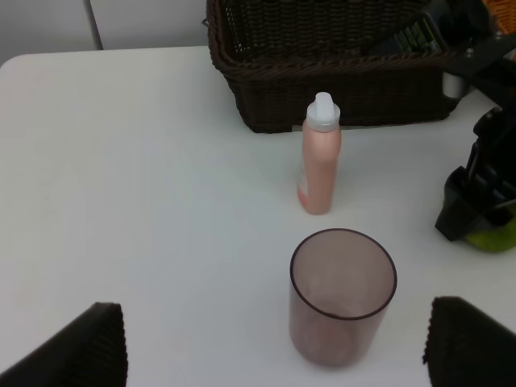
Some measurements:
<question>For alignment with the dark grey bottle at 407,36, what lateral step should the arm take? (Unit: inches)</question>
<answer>right: 5.8</answer>
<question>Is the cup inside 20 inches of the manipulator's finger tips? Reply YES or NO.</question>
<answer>YES</answer>
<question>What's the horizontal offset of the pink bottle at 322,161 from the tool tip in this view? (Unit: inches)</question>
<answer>right: 2.0</answer>
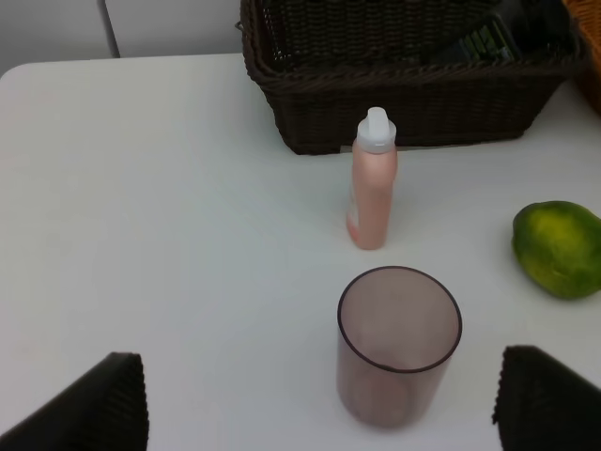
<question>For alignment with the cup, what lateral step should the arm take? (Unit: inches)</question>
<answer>right: 2.4</answer>
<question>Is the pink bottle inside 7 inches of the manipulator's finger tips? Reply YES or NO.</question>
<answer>NO</answer>
